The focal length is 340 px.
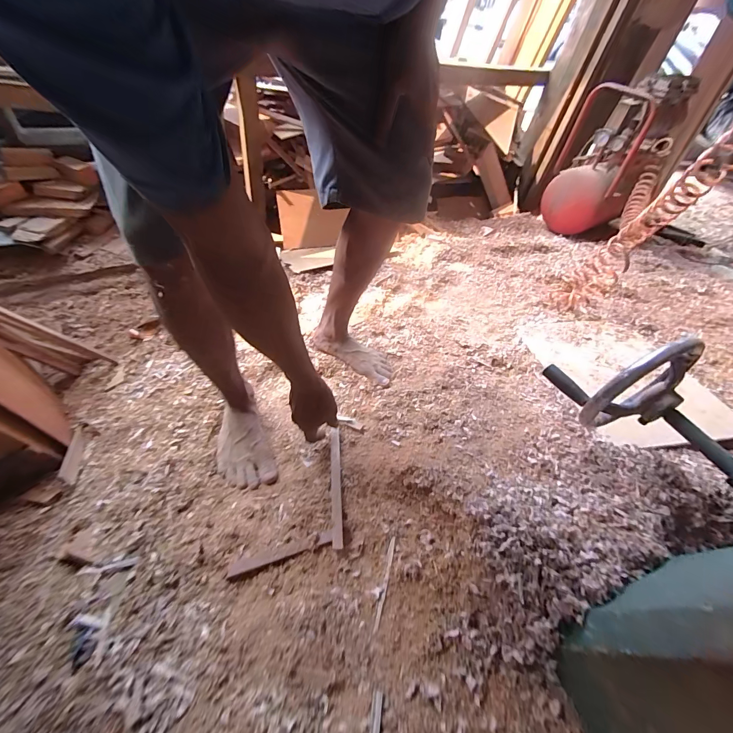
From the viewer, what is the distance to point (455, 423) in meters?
0.685

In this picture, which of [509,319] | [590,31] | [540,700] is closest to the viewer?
[540,700]

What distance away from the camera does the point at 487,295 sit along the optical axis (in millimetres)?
1107

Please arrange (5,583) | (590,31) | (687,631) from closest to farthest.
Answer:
(687,631)
(5,583)
(590,31)

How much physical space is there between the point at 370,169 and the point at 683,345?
1.675ft

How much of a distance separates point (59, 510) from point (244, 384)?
36.6cm

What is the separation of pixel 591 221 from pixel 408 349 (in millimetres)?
1155

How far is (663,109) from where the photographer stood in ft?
4.248

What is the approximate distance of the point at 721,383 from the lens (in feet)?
2.807

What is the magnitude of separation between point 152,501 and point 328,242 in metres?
0.943

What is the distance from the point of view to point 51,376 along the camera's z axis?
81.1 cm

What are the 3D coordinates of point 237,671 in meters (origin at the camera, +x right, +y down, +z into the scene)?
(-0.164, 0.388, 0.438)

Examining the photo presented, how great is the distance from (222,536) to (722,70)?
2564 millimetres

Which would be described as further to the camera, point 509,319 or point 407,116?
point 509,319

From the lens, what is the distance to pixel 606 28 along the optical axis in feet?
4.231

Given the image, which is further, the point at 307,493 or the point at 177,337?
the point at 307,493

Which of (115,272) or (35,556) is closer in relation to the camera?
(35,556)

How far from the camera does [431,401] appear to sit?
29.65 inches

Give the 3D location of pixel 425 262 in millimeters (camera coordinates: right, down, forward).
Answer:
(203, -360, 1188)

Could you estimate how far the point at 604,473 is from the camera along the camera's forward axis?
22.45 inches

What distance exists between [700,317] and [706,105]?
132.4 cm

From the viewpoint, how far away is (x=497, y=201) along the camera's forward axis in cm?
161.5

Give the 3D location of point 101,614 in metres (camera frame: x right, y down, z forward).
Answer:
(-0.350, 0.328, 0.455)
